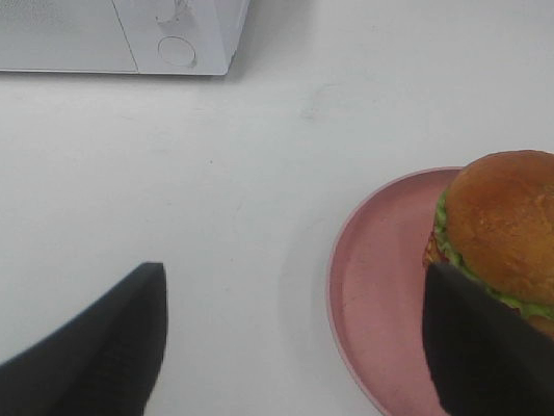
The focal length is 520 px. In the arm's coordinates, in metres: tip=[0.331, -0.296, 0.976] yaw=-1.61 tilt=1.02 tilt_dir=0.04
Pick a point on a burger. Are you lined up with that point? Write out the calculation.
Burger: at (535, 226)
Where the gripper would land if lowered straight down: below the image
Gap right in the image ≈ 0.117 m
Gap up in the image ≈ 0.096 m
Image right, in the arm's axes = (cos(yaw), sin(yaw)) = (cos(-1.61), sin(-1.61)) = (-0.039, -0.999)
Image up, in the arm's axes = (-sin(yaw), cos(yaw)) = (0.999, -0.039)
Move = gap right × image right + gap up × image up = 0.117 × (-0.039, -0.999) + 0.096 × (0.999, -0.039) = (0.091, -0.121) m
New position = tip + move = (0.331, -0.296) + (0.091, -0.121) = (0.422, -0.417) m
Length of the move = √(0.091² + (-0.121)²) = 0.151 m
Lined up (within 0.02 m)? 0.151 ≥ 0.02, so no
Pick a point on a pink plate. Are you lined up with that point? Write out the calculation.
Pink plate: at (379, 288)
Where the gripper would land if lowered straight down: below the image
Gap right in the image ≈ 0.038 m
Gap up in the image ≈ 0.106 m
Image right, in the arm's axes = (cos(yaw), sin(yaw)) = (cos(-1.61), sin(-1.61)) = (-0.039, -0.999)
Image up, in the arm's axes = (-sin(yaw), cos(yaw)) = (0.999, -0.039)
Move = gap right × image right + gap up × image up = 0.038 × (-0.039, -0.999) + 0.106 × (0.999, -0.039) = (0.104, -0.042) m
New position = tip + move = (0.331, -0.296) + (0.104, -0.042) = (0.435, -0.338) m
Length of the move = √(0.104² + (-0.042)²) = 0.112 m
Lined up (within 0.02 m)? 0.112 ≥ 0.02, so no
